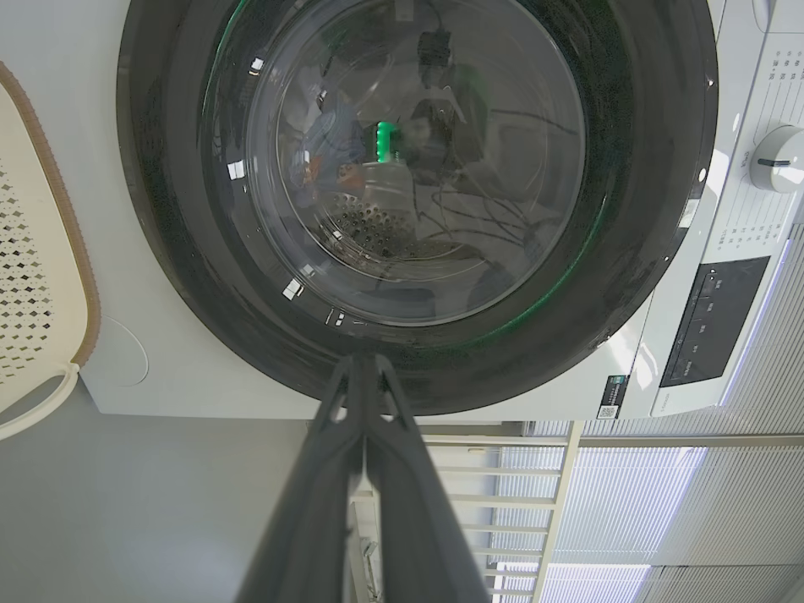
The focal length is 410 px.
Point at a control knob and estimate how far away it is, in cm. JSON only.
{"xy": [785, 158], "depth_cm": 28.6}
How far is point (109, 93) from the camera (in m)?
0.334
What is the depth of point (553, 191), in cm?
34.5
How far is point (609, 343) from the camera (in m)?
0.390
